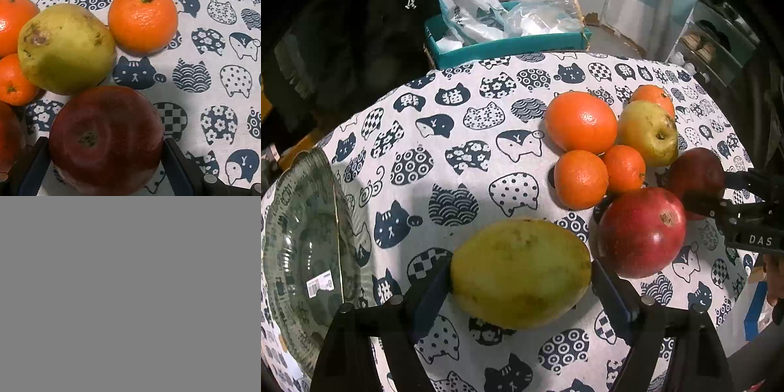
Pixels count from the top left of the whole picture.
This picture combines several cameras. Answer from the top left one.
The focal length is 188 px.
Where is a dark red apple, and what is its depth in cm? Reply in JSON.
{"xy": [106, 141], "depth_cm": 8.7}
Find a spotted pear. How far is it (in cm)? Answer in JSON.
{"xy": [65, 50], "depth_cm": 10.8}
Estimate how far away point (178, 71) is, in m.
0.167
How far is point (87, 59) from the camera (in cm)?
11.7
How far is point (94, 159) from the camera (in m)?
0.086
